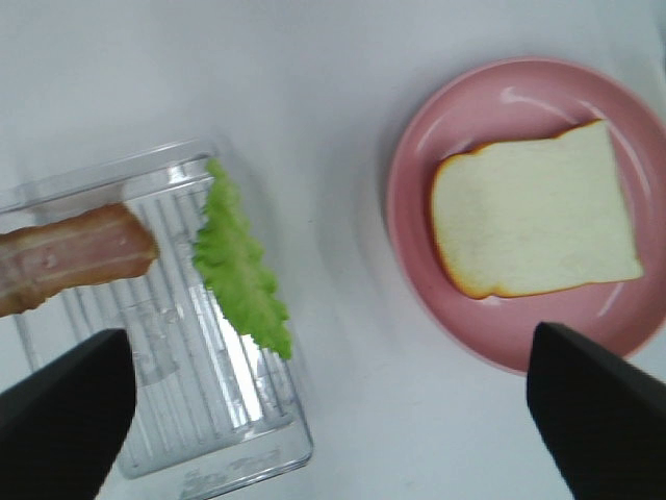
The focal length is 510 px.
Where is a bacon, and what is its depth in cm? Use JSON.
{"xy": [102, 245], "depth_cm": 33.1}
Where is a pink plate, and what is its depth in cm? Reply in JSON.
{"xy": [533, 98], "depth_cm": 35.9}
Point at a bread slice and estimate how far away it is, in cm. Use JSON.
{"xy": [531, 219], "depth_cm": 33.2}
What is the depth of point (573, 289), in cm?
33.7
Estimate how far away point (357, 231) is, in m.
0.353
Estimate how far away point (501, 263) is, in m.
0.332
